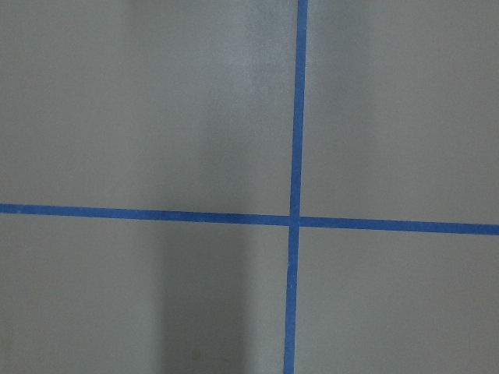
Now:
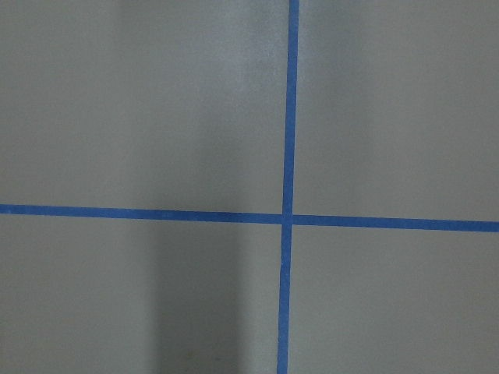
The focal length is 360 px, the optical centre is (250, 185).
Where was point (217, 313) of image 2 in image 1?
[224, 314]
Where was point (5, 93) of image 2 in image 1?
[16, 94]
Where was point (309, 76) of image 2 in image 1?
[316, 79]
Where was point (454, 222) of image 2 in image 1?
[461, 225]
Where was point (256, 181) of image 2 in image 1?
[263, 182]
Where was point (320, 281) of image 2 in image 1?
[327, 283]
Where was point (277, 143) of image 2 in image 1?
[285, 145]
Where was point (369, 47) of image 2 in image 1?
[376, 50]
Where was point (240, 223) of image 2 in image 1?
[247, 224]
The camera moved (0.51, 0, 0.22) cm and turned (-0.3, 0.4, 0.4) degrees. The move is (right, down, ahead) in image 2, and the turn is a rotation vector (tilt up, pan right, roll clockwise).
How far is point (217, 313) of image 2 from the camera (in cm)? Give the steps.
Match in image 1: (224, 314)
Lens distortion: small
Corrected for the turn = (224, 314) rotated by (0.3, -0.4, -0.4) degrees = (222, 312)
Parallax in x = 222 - 217 = 5 px, too small to triangulate
Estimated depth ≈ 35.5 cm
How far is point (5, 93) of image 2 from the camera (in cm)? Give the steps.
Match in image 1: (16, 94)
Lens distortion: small
Corrected for the turn = (16, 94) rotated by (0.3, -0.4, -0.4) degrees = (11, 93)
Parallax in x = 11 - 5 = 6 px, too small to triangulate
Estimated depth ≈ 38.5 cm
